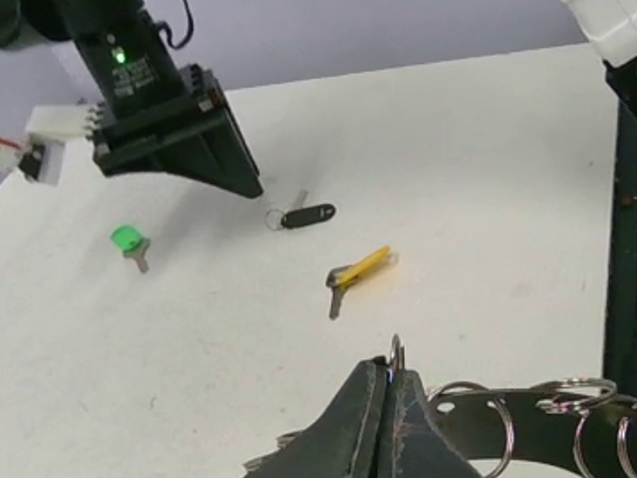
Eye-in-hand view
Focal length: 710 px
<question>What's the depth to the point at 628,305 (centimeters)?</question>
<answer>Roughly 43.9 cm.</answer>
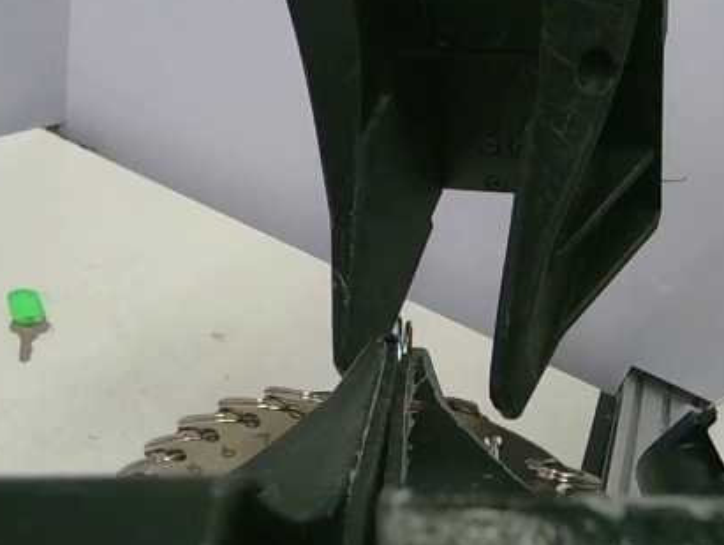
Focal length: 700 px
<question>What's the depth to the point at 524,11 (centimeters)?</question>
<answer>Roughly 16.8 cm.</answer>
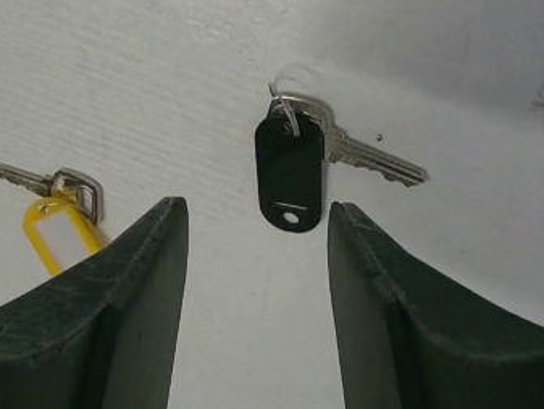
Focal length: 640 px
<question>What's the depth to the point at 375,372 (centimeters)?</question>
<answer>Roughly 9.0 cm.</answer>
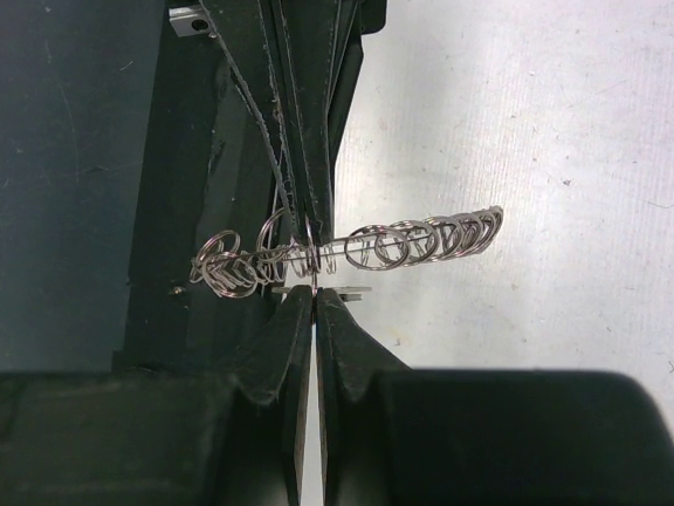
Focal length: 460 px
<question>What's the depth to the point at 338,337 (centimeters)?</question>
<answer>Roughly 9.9 cm.</answer>
